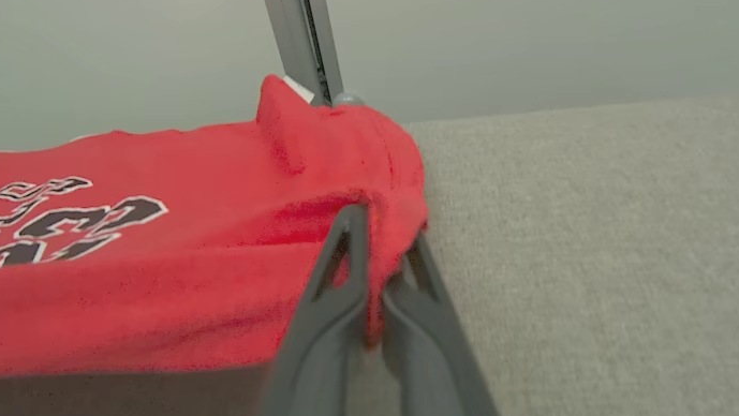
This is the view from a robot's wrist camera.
* **depth reading for point (61, 118):** 68.2 cm
* **farther from viewpoint point (668, 247) vs point (177, 49):** point (177, 49)
* **farther from viewpoint point (44, 415) vs point (330, 18):** point (330, 18)
* **d(point (177, 49), point (61, 118)):** 20.4 cm
